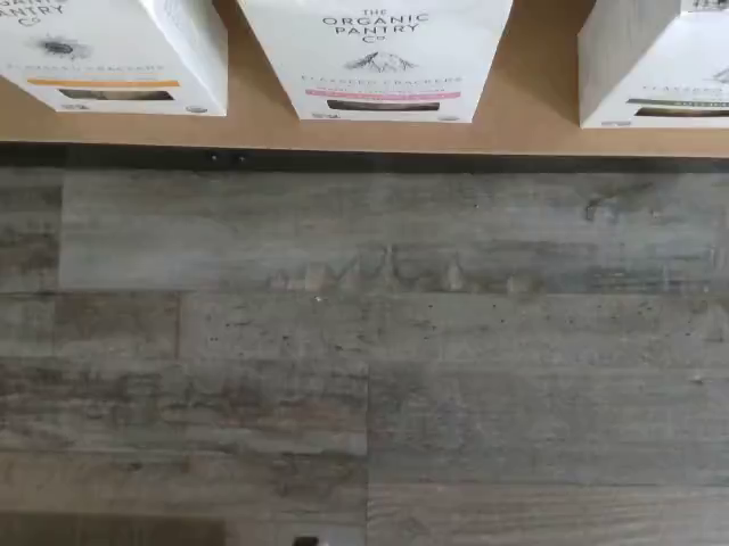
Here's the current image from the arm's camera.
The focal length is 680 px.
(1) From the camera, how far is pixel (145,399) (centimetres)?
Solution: I'd say 53.7 centimetres.
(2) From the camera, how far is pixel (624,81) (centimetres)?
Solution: I'd say 37.1 centimetres.
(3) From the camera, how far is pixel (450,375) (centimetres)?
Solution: I'd say 52.7 centimetres.
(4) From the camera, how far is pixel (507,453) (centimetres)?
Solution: I'd say 52.1 centimetres.
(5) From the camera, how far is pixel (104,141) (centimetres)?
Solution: I'd say 48.5 centimetres.
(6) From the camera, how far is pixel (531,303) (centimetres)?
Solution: I'd say 53.0 centimetres.
